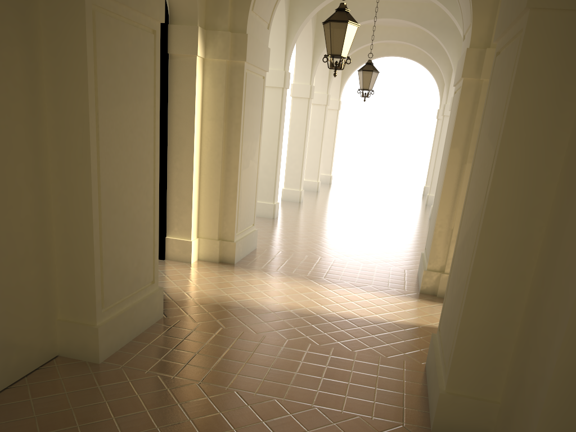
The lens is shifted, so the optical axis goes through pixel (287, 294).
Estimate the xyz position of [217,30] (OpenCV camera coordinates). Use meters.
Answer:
(-1.17, -4.43, 8.25)

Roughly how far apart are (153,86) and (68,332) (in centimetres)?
293

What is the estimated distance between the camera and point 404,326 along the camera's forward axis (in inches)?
284

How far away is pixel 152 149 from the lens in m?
5.79

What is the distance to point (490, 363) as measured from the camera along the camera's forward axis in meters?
4.40

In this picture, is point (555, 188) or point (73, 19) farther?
point (73, 19)

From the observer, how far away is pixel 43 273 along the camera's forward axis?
4.95 metres

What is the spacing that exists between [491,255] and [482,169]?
2.89 feet

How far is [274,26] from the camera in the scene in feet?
41.8

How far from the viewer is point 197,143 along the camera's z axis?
28.7 ft

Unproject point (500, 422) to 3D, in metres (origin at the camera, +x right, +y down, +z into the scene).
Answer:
(1.88, 1.12, 4.34)

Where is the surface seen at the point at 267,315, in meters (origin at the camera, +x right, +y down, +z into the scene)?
(-0.30, 0.31, 7.11)

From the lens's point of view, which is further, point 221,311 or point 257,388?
point 221,311

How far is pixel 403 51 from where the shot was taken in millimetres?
22669

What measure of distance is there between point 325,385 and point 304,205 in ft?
41.9

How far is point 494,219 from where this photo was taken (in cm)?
404

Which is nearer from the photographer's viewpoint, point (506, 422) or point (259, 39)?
point (506, 422)

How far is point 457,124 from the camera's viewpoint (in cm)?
796

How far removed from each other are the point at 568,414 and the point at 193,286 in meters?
5.88

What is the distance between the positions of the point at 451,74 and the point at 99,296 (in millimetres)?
18358

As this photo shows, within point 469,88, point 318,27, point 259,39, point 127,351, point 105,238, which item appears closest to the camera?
point 105,238

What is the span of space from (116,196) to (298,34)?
10.1 metres

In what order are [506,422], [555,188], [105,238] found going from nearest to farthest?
[555,188] < [506,422] < [105,238]
